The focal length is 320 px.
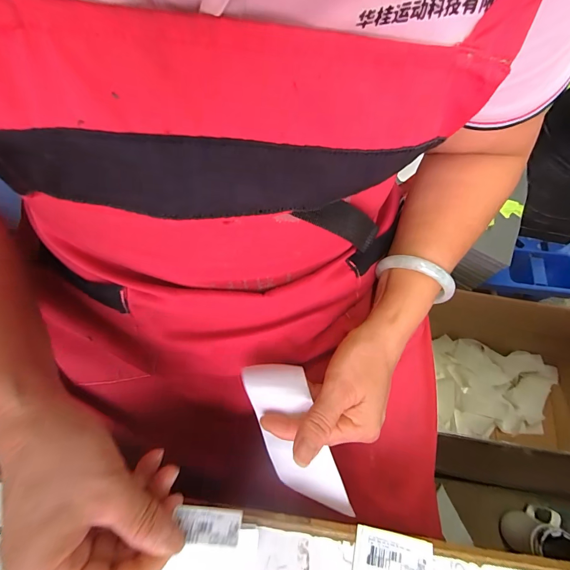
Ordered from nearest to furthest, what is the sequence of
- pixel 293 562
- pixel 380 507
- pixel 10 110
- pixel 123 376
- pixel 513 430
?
pixel 10 110, pixel 293 562, pixel 380 507, pixel 123 376, pixel 513 430

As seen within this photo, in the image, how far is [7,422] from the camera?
18.2 cm

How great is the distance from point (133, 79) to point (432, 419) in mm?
372

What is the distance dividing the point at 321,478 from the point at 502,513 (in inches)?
28.98

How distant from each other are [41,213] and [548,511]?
3.263ft

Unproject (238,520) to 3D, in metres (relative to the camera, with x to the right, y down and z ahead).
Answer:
(-0.031, 0.158, 0.216)

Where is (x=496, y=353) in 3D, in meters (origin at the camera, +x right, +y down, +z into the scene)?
(0.629, 0.204, 0.956)

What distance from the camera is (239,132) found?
0.533ft

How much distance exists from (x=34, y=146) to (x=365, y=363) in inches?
9.20

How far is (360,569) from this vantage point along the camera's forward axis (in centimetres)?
23.2

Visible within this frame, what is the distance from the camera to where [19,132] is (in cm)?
14.1

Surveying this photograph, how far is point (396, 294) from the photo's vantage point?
0.890 ft

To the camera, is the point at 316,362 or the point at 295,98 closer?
the point at 295,98

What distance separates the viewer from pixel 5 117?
0.136 metres

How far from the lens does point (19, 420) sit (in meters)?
0.182

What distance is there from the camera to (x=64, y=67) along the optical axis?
0.131 m

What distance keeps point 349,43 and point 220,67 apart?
58 millimetres

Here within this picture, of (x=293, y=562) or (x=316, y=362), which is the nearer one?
(x=293, y=562)

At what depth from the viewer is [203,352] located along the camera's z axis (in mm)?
289

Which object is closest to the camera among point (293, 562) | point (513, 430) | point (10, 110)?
point (10, 110)

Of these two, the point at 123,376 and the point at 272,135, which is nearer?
the point at 272,135

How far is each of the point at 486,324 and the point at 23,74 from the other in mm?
1150

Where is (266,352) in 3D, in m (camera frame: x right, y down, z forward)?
(-0.018, 0.063, 0.299)
